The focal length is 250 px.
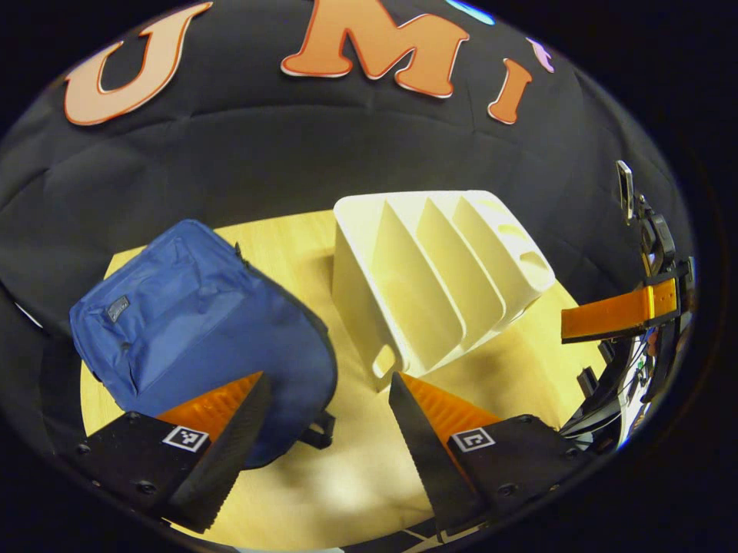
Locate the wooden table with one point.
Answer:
[334, 475]

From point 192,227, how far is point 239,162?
0.16m

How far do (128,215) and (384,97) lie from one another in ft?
1.91

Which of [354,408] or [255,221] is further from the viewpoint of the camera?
[255,221]

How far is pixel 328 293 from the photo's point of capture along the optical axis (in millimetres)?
435

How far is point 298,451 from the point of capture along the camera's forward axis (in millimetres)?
238

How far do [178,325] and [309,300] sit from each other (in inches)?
8.85

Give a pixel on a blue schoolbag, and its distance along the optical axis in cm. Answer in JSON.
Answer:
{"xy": [194, 323], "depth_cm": 25.8}

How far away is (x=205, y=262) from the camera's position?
30.9 cm

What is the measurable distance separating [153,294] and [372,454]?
40.4 cm

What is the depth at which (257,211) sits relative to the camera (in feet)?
1.57

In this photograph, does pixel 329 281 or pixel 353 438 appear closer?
pixel 353 438

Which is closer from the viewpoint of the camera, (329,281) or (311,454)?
(311,454)

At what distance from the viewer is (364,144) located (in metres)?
0.43

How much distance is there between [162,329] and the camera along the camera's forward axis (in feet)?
0.76

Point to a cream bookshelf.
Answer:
(440, 277)

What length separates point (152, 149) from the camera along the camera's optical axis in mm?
229

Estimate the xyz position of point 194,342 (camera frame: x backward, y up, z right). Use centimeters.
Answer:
(-24.3, -9.7, -21.6)

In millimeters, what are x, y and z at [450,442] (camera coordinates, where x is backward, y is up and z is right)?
(-69, -69, 35)

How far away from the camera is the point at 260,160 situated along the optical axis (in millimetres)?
373
